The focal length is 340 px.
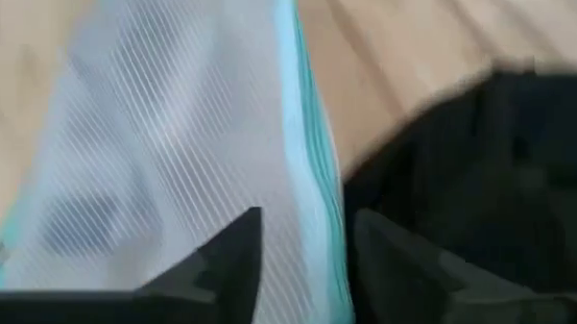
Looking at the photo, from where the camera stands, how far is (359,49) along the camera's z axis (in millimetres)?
297

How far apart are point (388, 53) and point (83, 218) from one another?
0.27 metres

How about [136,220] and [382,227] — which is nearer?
[382,227]

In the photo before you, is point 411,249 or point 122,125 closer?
point 411,249

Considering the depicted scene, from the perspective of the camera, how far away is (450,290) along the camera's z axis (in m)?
0.06

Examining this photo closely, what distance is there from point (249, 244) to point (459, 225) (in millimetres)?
128

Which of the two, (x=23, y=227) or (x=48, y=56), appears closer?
(x=23, y=227)

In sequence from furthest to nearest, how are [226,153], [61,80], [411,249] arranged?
[61,80], [226,153], [411,249]

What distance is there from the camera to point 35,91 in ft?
0.85

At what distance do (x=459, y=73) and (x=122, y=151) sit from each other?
10.61 inches

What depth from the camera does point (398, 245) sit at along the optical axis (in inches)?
3.07

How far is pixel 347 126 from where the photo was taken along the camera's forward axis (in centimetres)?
25.7

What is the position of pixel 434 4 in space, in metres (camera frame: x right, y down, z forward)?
(0.142, -0.153, 0.331)

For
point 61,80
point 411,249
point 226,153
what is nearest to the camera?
point 411,249

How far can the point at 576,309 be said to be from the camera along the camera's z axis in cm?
3.6

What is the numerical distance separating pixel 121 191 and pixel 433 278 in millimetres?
189

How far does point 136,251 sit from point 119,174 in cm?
5.1

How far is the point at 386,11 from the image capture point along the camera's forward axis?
323 millimetres

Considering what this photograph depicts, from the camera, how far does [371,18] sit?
31.9 centimetres

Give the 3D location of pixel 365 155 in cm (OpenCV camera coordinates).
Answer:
(5.5, -0.4, 24.4)

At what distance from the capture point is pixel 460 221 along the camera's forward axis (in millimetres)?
167

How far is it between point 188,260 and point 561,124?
0.665 feet

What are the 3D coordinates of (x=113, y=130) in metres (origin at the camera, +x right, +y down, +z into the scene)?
(-0.114, -0.020, 0.216)
